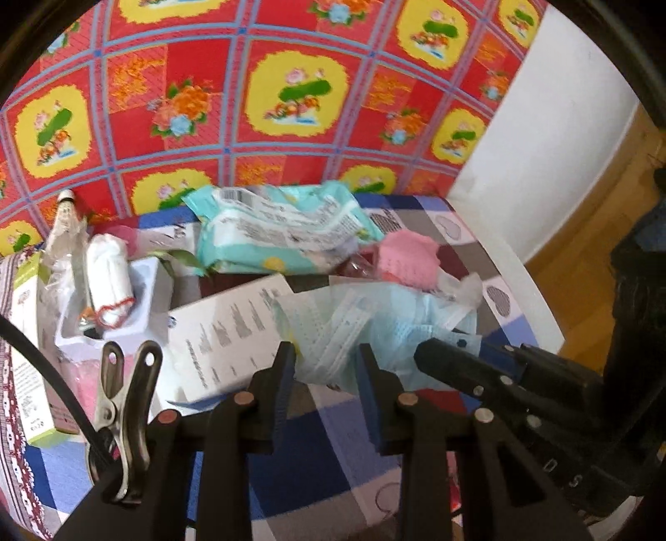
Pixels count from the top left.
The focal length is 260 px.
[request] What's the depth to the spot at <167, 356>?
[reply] Approximately 6.2 inches.
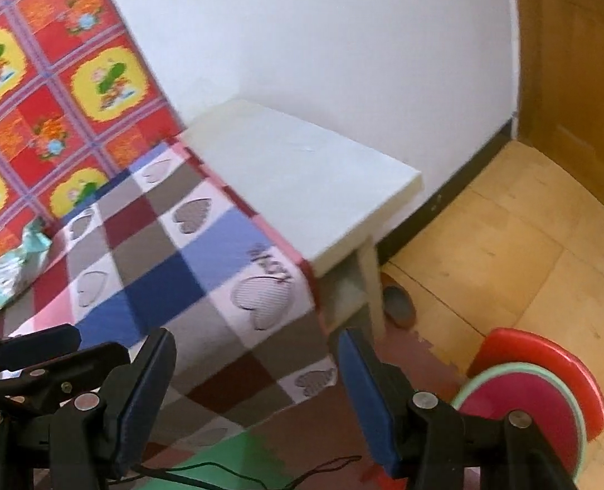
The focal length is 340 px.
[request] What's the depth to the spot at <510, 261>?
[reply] Approximately 39.2 inches.
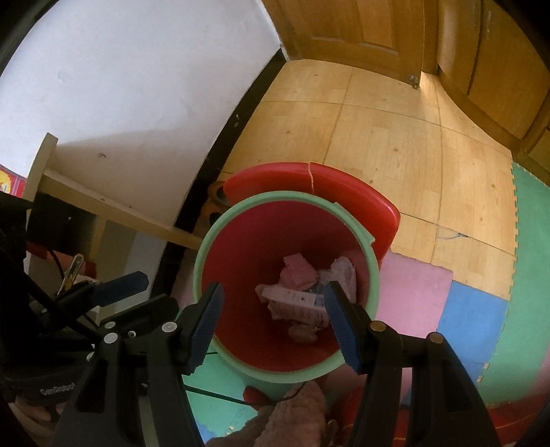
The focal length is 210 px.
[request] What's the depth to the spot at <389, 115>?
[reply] Approximately 29.8 inches.
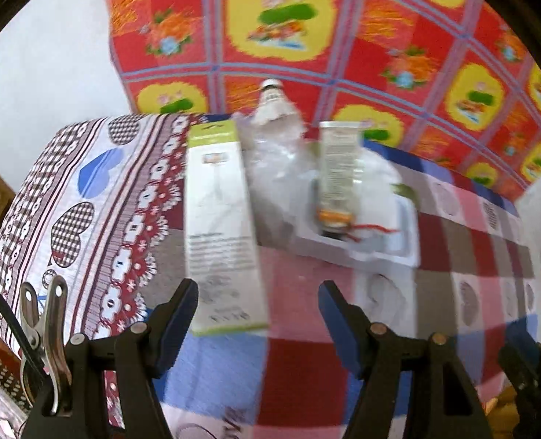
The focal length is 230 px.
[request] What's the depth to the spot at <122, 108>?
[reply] Approximately 10.5 inches.
